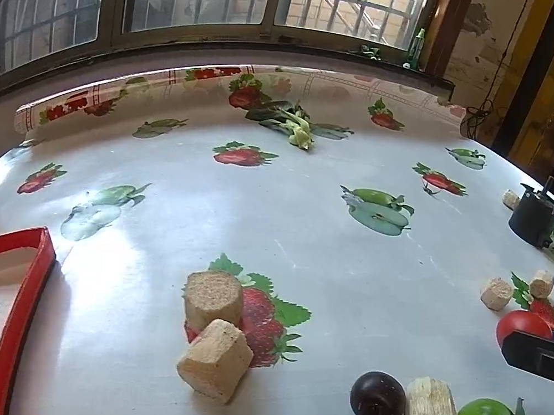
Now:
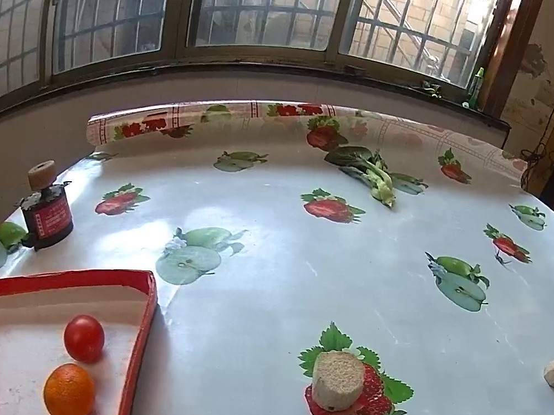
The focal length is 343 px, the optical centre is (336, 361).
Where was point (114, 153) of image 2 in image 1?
[42, 138]
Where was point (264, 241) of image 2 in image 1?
[166, 191]
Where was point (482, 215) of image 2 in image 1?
[413, 156]
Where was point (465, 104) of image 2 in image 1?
[406, 65]
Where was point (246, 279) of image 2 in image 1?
[142, 225]
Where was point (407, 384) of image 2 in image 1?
[303, 306]
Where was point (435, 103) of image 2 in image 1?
[374, 66]
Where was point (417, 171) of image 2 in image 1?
[344, 121]
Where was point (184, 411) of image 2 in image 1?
[64, 355]
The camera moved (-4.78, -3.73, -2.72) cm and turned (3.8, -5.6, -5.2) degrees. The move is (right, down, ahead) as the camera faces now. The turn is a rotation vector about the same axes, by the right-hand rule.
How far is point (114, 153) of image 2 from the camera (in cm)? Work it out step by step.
In image 1: (42, 138)
Lens distortion: too large to triangulate
Depth by eye ≈ 41.3 cm
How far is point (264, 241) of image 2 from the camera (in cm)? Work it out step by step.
In image 1: (166, 191)
Lens distortion: too large to triangulate
Depth by eye ≈ 31.5 cm
